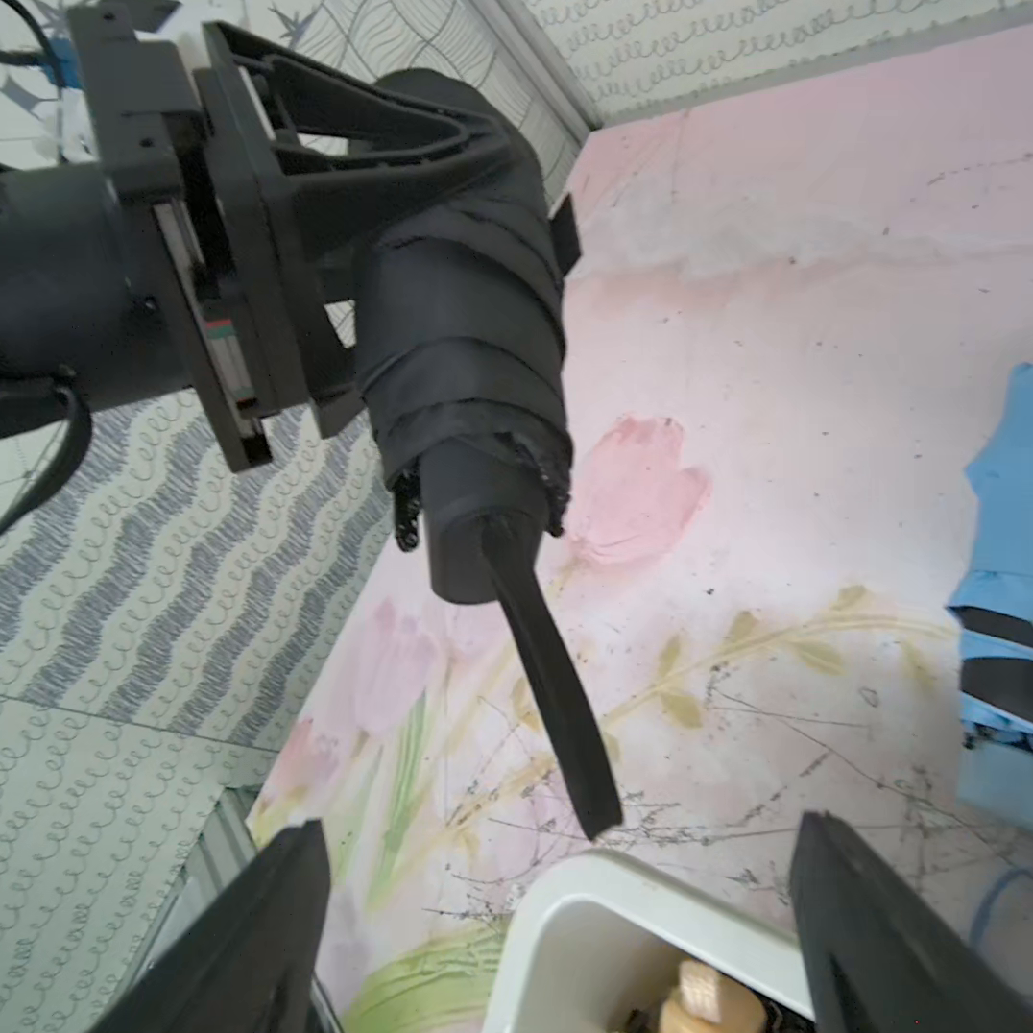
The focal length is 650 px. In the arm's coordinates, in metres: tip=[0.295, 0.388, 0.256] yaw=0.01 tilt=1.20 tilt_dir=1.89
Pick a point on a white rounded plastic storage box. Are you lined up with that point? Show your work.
White rounded plastic storage box: at (608, 919)
Going straight down, the gripper lands at: (934, 943)
Gap right in the image: about -0.062 m
Gap up in the image: about 0.002 m
Image right, in the arm's axes = (cos(yaw), sin(yaw)) = (cos(0.01), sin(0.01)) = (1.000, 0.010)
Image up, in the arm's axes = (-sin(yaw), cos(yaw)) = (-0.010, 1.000)
Move = gap right * image right + gap up * image up = -0.062 * (1.000, 0.010) + 0.002 * (-0.010, 1.000) = (-0.062, 0.001) m
New position = tip + move = (0.295, 0.388) + (-0.062, 0.001) = (0.233, 0.389) m
Length of the move = sqrt((-0.062)^2 + 0.001^2) = 0.062 m
Lined up (within 0.02 m)? 0.062 >= 0.02, so no
